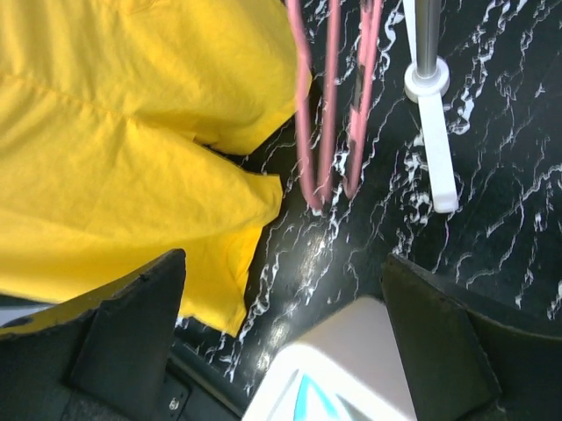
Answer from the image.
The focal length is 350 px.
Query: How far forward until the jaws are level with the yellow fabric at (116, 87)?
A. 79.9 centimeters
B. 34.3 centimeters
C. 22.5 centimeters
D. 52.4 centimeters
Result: C
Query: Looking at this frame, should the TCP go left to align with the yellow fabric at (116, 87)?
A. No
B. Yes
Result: B
